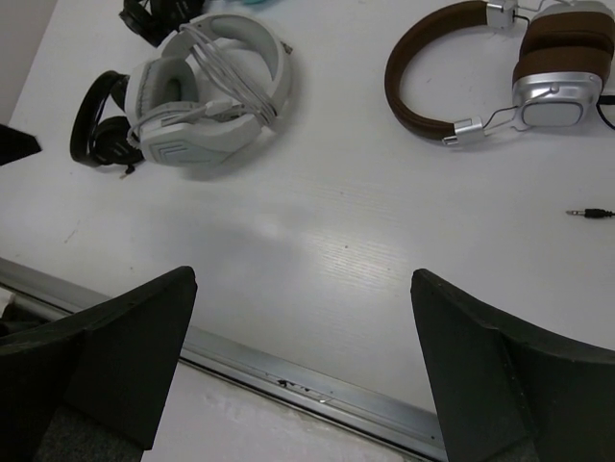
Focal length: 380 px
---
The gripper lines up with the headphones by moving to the right.
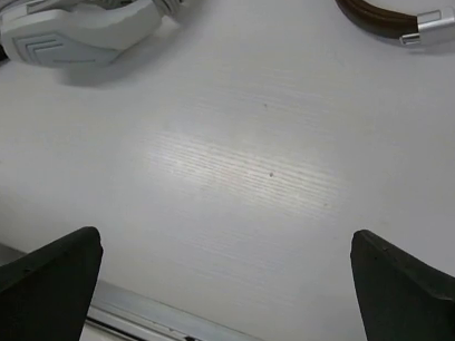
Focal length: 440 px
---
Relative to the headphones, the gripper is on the right.
